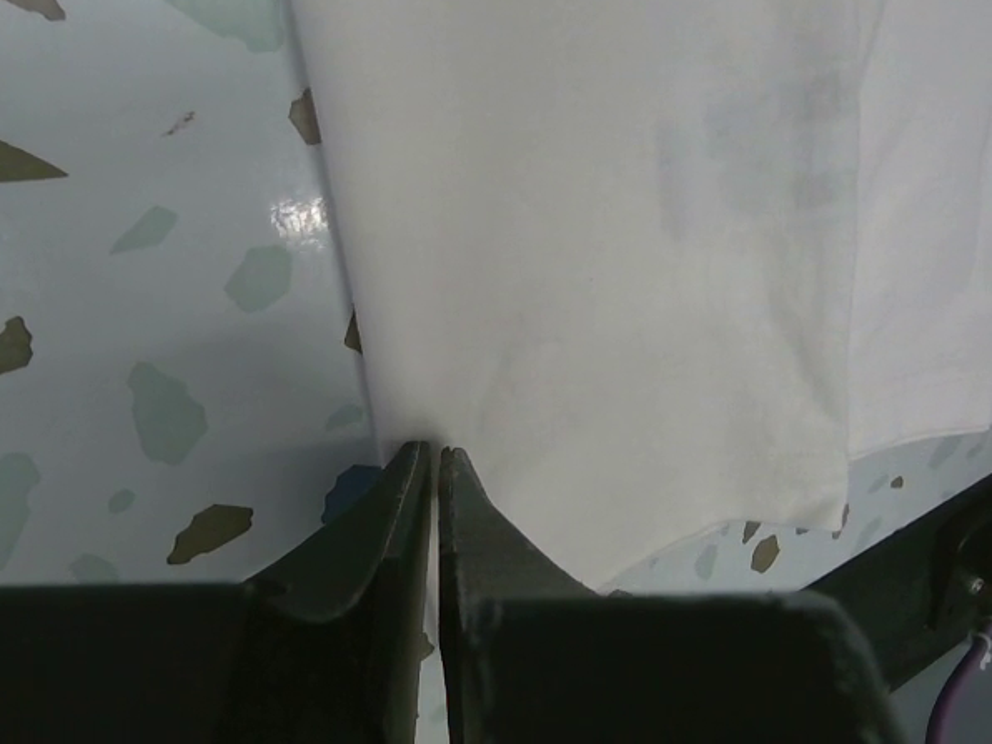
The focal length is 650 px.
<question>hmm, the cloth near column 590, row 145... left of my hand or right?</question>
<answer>right</answer>
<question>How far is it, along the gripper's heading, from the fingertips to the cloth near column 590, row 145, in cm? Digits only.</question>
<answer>4.7</answer>
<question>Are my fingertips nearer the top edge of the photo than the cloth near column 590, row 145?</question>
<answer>no</answer>
